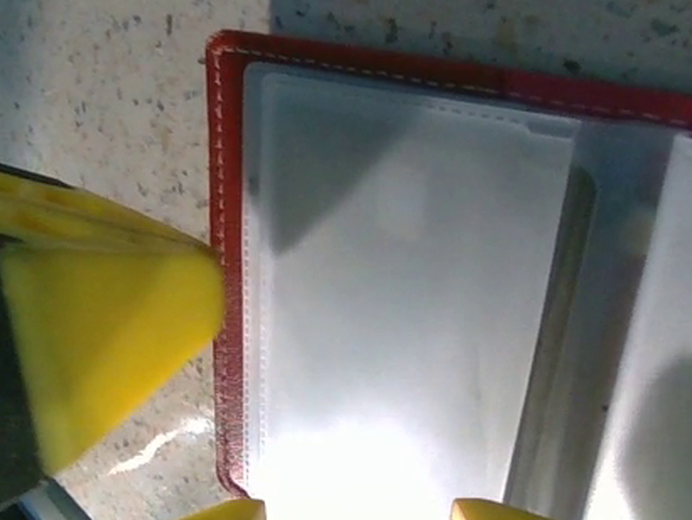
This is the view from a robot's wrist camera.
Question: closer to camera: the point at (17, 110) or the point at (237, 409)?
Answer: The point at (237, 409)

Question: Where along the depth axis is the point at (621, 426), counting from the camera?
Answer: 9.1 cm

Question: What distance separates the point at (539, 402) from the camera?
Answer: 10.0 cm

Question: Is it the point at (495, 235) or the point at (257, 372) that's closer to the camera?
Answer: The point at (495, 235)

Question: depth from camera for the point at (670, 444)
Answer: 8.7 cm

